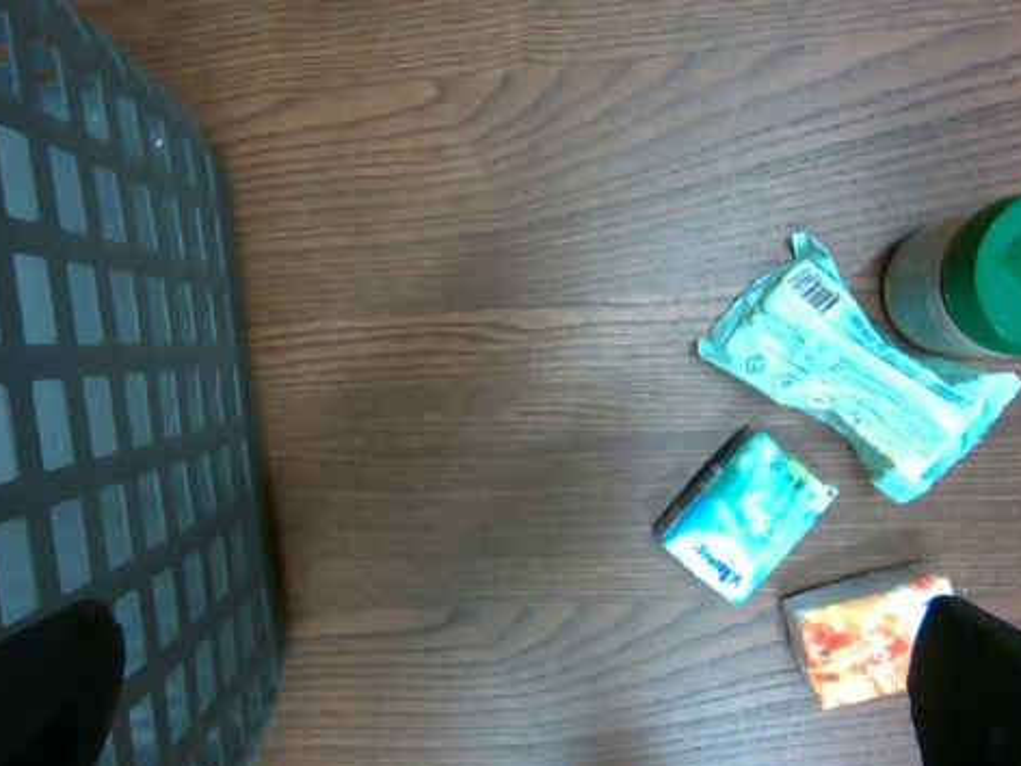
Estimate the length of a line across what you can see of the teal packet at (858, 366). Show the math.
Physical size ≈ 12.4 cm
Edge pixels: (751, 286), (970, 449)
Apparent size = √((970 - 751)² + (449 - 286)²) = 273 px
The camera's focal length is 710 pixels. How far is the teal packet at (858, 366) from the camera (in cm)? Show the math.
Distance = focal length × physical size / apparent size = 710 × 12.4 / 273 = 32.2 cm
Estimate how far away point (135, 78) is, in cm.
27.5
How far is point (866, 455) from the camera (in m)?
0.331
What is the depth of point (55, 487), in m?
0.194
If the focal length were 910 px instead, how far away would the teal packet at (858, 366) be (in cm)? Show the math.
Distance = focal length × physical size / apparent size = 910 × 12.4 / 273 = 41.3 cm
